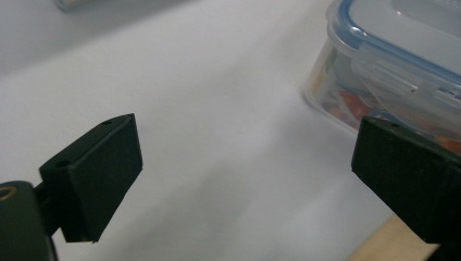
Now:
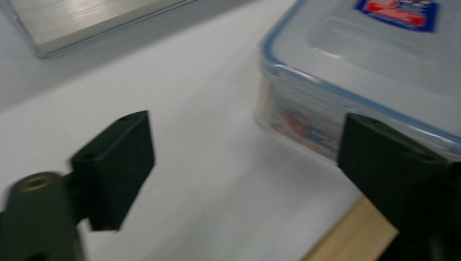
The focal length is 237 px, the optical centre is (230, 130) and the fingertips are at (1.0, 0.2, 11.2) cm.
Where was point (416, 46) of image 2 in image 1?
out of view
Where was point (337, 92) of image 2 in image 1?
[434, 72]
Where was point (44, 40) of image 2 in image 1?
out of view
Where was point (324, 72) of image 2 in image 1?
[414, 44]
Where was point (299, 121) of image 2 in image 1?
[363, 102]
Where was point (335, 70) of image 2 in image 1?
[424, 42]
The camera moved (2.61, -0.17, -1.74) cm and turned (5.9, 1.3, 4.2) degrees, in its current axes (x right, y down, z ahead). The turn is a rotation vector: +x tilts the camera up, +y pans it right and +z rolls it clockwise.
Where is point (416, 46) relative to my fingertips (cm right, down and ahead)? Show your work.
In image 1: out of view, so can't triangulate
Depth ≈ 13.9 cm
Right of the camera ≈ 11.1 cm
Down from the camera ≈ -5.0 cm
From the fingertips = (right, down, depth) - fingertips = (11.1, -5.0, 13.9) - (1.0, 0.2, 11.2) = (10.1, -5.2, 2.7) cm
Between the fingers? no
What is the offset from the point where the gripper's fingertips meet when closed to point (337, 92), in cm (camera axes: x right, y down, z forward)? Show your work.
In image 1: (434, 72)
Lens distortion: small
With the camera's turn undone = (434, 72) rotated by (-5.9, -1.3, -4.2) degrees = (417, 84)
Disparity in x = 417 - 337 = 80 px
Pixels from centre = 417 - 230 = 187 px
Depth = (focal length · move right - pixels from centre · move ahead) / disparity = (237 · 2.61 - 187 · (-1.74)) / 80 = (618.57 - (-325.38)) / 80 = 943.95 / 80 = 11.8 cm
Right of the camera = (x - centre x) · depth / focal length = (337 - 230) · 11.8 / 237 = 5.3 cm
Down from the camera = (y - centre y) · depth / focal length = (92 - 130) · 11.8 / 237 = -1.9 cm
From the fingertips = (right, down, depth) - fingertips = (5.3, -1.9, 11.8) - (1.0, 0.2, 11.2) = (4.3, -2.1, 0.6) cm
Between the fingers? maybe
